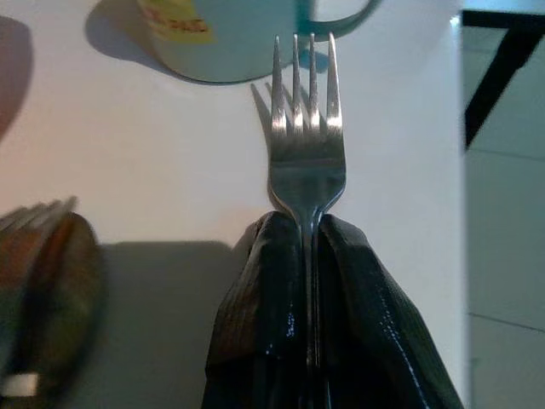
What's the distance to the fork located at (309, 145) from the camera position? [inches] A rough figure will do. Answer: 5in
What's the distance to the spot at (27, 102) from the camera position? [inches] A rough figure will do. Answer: 6in
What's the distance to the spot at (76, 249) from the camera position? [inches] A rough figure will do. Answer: 4in
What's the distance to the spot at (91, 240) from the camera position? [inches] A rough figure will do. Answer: 4in
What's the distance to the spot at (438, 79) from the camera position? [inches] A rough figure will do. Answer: 6in
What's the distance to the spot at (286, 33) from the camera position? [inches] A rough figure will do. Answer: 5in
